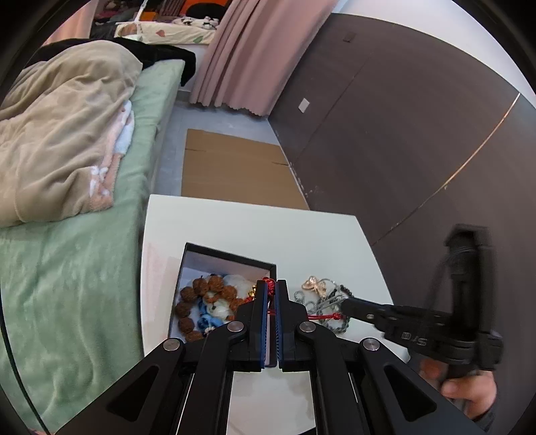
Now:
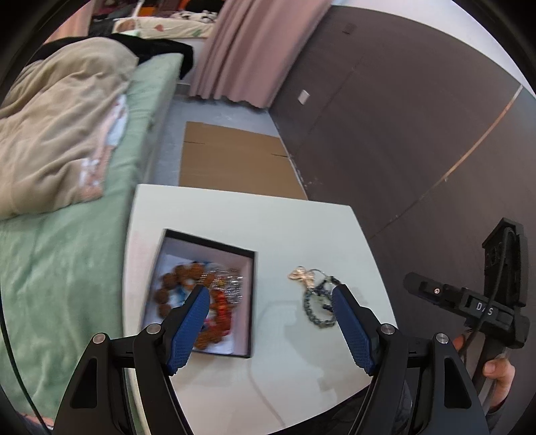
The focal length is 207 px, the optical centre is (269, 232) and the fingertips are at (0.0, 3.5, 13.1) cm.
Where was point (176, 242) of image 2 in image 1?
[195, 255]
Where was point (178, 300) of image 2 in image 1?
[199, 313]
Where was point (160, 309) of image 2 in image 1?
[181, 323]
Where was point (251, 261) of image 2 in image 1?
[269, 273]
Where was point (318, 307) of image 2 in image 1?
[331, 315]
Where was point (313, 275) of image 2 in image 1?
[324, 285]
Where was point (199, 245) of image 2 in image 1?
[218, 258]
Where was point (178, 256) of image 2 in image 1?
[197, 269]
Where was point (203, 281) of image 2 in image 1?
[224, 294]
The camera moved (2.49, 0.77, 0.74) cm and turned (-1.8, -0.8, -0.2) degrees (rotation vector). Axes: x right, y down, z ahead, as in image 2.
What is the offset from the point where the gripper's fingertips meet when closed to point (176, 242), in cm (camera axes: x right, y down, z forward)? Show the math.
Match in image 1: (195, 255)
Lens distortion: too large to triangulate
Depth ~ 21.0 cm
Right of the camera ~ -10.3 cm
Down from the camera ~ 1.0 cm
From the fingertips = (right, down, depth) - fingertips = (-10.3, 1.0, 21.0) - (0.0, 3.5, 13.1) = (-10.3, -2.5, 7.9) cm
Between the fingers? no
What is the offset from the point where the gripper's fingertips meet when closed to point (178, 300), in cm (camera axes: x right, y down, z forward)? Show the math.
Match in image 1: (199, 313)
Lens distortion: too large to triangulate
Depth ~ 20.4 cm
Right of the camera ~ -10.1 cm
Down from the camera ~ 7.5 cm
From the fingertips = (right, down, depth) - fingertips = (-10.1, 7.5, 20.4) - (0.0, 3.5, 13.1) = (-10.1, 4.0, 7.3) cm
Between the fingers? no
